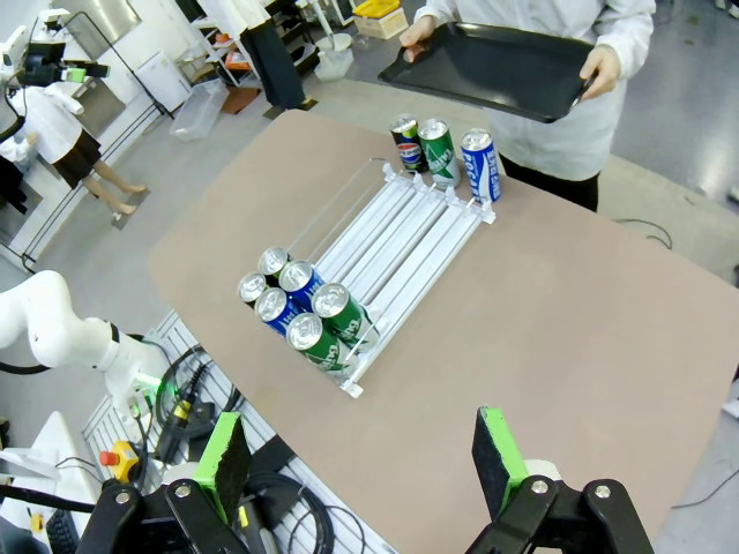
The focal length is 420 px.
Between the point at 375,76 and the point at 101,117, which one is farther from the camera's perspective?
the point at 101,117

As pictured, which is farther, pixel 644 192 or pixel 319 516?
pixel 644 192

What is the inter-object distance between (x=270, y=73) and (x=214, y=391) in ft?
7.071

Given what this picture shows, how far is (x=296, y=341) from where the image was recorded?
1.735 ft

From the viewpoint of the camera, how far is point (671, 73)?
182.8 centimetres

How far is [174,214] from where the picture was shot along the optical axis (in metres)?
2.614

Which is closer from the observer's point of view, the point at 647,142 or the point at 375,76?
the point at 647,142

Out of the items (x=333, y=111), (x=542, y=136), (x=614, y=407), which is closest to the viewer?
(x=614, y=407)

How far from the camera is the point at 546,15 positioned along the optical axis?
59.0cm

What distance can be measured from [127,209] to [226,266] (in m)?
2.523

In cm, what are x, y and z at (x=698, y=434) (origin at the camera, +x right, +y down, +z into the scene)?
(43.8, 19.7, 41.3)

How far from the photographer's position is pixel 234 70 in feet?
10.402

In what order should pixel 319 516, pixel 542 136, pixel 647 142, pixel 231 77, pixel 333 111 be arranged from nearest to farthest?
pixel 319 516 → pixel 542 136 → pixel 647 142 → pixel 333 111 → pixel 231 77

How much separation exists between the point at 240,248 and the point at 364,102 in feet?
6.548

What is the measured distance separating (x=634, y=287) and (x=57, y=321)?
101.3 cm

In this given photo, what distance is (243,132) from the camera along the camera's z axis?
2.806 m

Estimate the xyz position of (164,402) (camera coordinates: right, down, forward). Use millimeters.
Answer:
(-493, 276, 901)

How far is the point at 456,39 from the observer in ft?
2.443

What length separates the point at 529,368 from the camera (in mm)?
550

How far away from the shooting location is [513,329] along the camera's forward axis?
586mm

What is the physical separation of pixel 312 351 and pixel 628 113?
2.155 metres

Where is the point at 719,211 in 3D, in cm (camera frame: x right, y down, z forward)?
(155.5, -33.5, 137.7)

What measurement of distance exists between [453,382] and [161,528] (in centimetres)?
53.0
